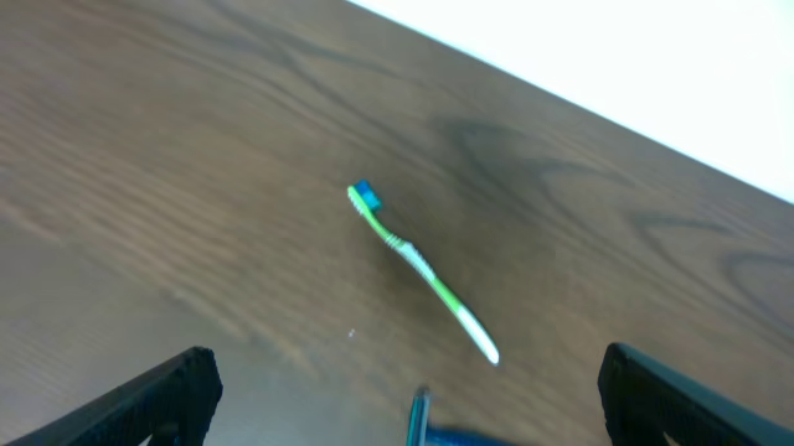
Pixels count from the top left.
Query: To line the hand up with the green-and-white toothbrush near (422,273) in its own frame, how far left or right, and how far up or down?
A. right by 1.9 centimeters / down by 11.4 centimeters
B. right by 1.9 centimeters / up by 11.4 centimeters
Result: A. right by 1.9 centimeters / down by 11.4 centimeters
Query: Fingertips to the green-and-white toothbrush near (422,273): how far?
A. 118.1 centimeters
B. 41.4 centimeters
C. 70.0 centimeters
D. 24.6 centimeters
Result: D. 24.6 centimeters
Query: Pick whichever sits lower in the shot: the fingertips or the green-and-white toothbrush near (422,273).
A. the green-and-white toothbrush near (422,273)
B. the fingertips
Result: B. the fingertips
